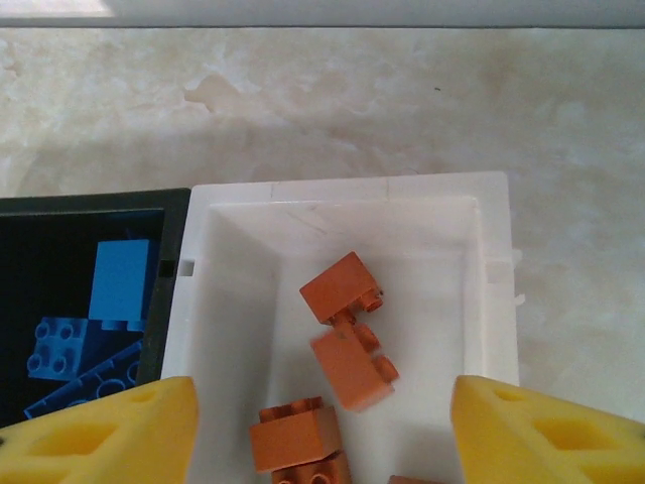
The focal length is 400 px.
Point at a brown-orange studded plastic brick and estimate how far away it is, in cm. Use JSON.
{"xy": [346, 287], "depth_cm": 18.0}
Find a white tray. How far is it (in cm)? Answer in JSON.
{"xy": [430, 234], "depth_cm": 16.6}
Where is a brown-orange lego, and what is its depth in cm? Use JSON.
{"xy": [359, 377], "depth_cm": 16.6}
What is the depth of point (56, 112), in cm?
32.2
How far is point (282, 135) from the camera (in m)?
0.254
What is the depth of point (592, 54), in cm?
21.3
